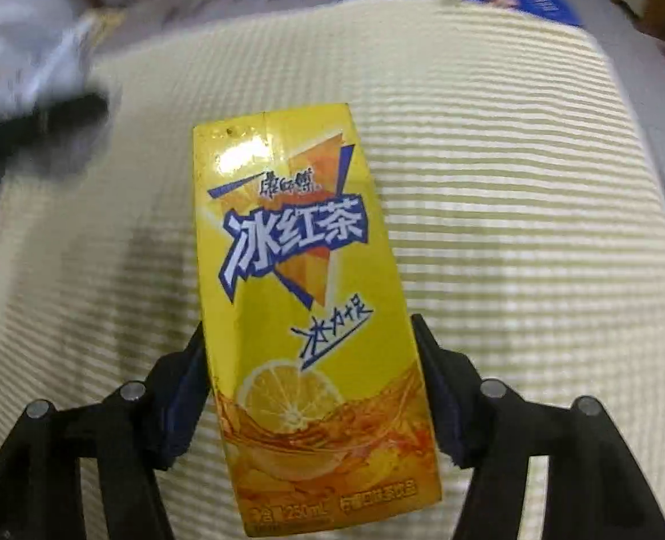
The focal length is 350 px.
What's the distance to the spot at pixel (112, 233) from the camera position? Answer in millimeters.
245 mm
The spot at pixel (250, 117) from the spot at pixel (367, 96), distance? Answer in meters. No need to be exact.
0.17 m
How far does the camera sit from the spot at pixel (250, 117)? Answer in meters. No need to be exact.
0.10 m
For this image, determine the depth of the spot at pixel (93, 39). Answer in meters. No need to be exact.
0.38 m
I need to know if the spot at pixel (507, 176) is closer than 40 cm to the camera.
Yes
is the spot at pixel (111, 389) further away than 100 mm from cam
Yes
